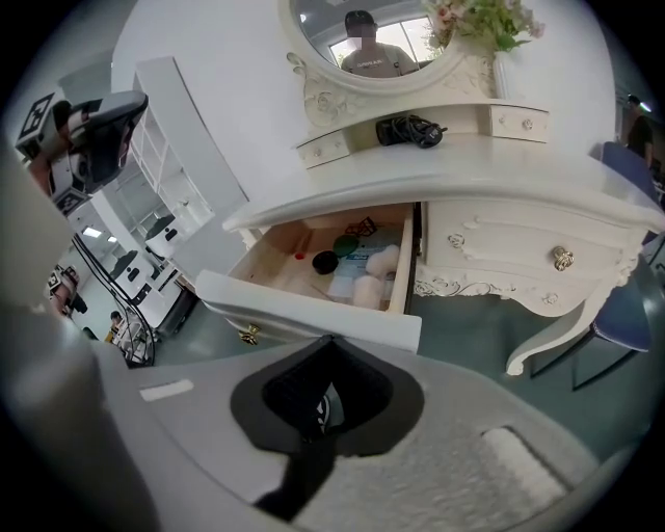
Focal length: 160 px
Question: Measured from the camera, is the open drawer at (338, 258) farther than the spot at (420, 251)?
Answer: Yes

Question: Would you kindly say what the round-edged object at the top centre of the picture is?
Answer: A mirror

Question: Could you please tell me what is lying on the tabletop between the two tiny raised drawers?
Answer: A black coiled cable

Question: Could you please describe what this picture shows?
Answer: A robot's wide-angle camera view shows an ornate white dressing table with an open drawer holding several small items, in a room with other robotic equipment and people in the background.

